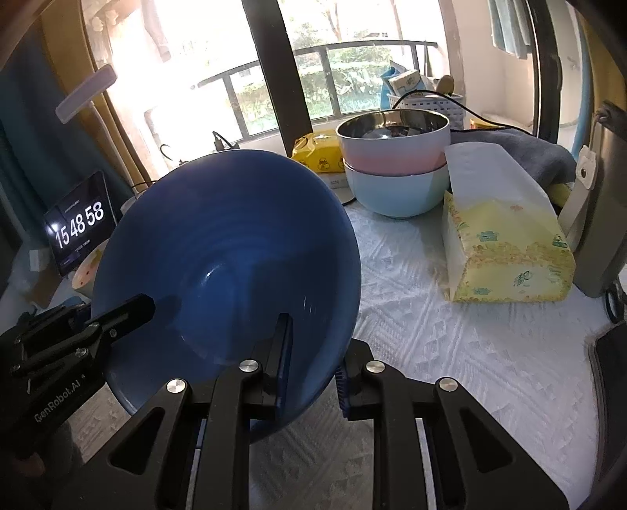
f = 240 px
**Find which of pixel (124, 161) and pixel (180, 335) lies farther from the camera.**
Pixel (124, 161)

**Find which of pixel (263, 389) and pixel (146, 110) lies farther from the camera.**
Pixel (146, 110)

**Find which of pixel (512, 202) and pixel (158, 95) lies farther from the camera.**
Pixel (158, 95)

